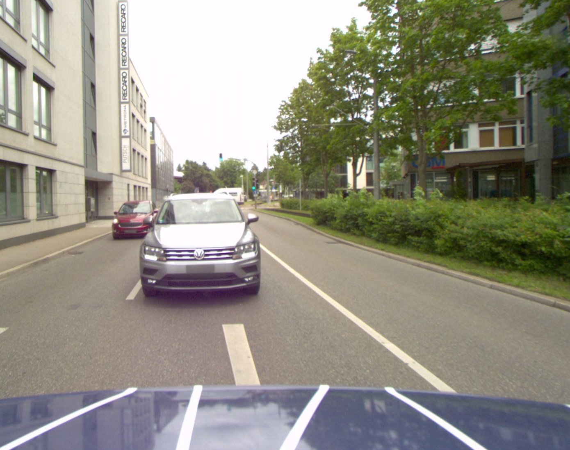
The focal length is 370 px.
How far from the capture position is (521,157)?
2870cm

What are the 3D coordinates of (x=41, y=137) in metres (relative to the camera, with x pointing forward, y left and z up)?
(13.00, 9.74, 3.46)

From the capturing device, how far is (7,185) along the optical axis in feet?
34.1

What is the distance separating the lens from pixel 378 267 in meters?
9.72

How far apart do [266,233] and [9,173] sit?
34.6 feet

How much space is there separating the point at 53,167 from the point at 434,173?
25731mm

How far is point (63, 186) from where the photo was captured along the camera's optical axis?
48.7 feet

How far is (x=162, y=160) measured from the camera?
5796 cm

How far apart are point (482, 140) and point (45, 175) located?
28.1m

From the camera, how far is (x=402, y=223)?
10.8m

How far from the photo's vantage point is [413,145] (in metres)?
21.7

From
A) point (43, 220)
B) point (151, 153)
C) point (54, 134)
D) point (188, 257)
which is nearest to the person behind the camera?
point (188, 257)

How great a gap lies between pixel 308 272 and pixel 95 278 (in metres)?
4.70

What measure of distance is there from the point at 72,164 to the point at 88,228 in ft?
13.2

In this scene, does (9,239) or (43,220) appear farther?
(43,220)

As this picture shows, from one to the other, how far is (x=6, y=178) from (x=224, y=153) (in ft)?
106

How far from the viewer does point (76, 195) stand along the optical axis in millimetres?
16466

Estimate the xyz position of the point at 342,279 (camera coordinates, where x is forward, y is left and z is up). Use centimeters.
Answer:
(805, -101, -107)

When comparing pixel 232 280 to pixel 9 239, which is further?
pixel 9 239

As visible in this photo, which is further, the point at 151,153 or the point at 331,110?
the point at 151,153

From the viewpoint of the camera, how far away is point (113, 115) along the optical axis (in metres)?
24.4

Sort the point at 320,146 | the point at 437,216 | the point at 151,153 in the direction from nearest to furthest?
the point at 437,216 < the point at 320,146 < the point at 151,153

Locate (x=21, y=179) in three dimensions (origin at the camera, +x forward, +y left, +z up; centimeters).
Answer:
(1138, 927, 155)
